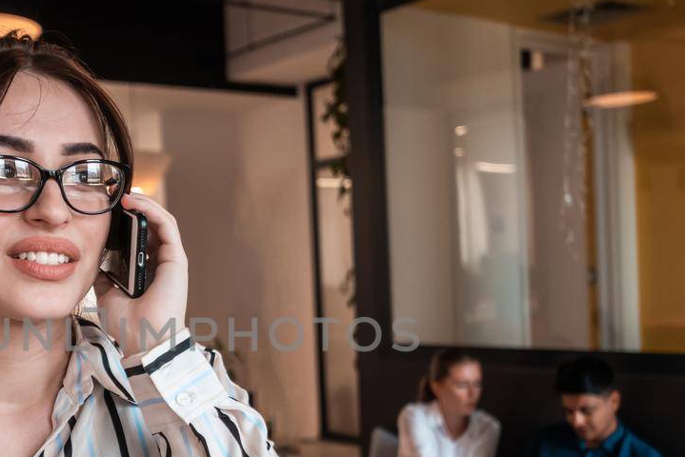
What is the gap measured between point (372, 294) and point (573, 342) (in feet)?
3.38

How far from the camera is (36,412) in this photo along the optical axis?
1101 mm

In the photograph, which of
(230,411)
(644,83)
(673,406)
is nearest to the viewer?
(230,411)

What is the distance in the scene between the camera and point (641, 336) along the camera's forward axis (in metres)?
4.01

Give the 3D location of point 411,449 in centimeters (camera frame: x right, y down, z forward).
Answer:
(26, 85, 371)

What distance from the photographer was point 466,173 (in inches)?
189

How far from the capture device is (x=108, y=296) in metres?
1.10

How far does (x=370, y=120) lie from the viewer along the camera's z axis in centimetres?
490

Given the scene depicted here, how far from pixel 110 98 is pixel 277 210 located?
757 cm

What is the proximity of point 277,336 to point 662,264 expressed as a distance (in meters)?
5.63

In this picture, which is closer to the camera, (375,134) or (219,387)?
(219,387)

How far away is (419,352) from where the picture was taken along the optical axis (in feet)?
15.1

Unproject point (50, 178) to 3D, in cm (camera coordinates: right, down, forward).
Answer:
(-32, -6, 103)

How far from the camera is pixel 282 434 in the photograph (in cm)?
869

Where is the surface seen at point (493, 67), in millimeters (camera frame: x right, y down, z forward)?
(670, -728, 4717)

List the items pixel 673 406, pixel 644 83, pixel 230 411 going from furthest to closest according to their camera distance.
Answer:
pixel 644 83, pixel 673 406, pixel 230 411

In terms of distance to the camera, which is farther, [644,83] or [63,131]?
[644,83]

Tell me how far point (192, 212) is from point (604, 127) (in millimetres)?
5511

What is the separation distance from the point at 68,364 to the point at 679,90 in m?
3.52

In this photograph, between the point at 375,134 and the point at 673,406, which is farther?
the point at 375,134

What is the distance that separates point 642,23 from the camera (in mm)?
4247

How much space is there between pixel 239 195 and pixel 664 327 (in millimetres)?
5654

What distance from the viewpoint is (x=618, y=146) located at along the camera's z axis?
14.3ft
